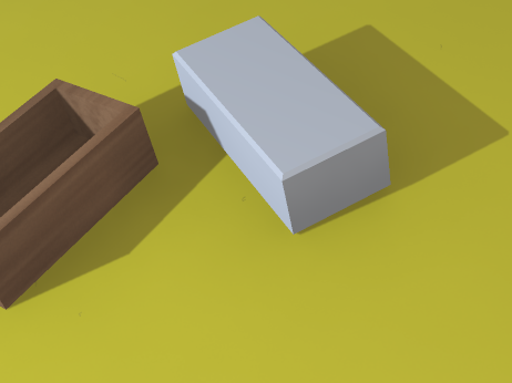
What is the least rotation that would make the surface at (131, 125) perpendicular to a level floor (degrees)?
0°
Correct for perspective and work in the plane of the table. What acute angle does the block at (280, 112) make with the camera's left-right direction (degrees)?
63°
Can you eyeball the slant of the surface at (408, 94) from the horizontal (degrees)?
0°
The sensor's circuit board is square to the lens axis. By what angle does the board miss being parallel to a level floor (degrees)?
47°
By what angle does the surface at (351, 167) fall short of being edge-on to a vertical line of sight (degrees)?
0°
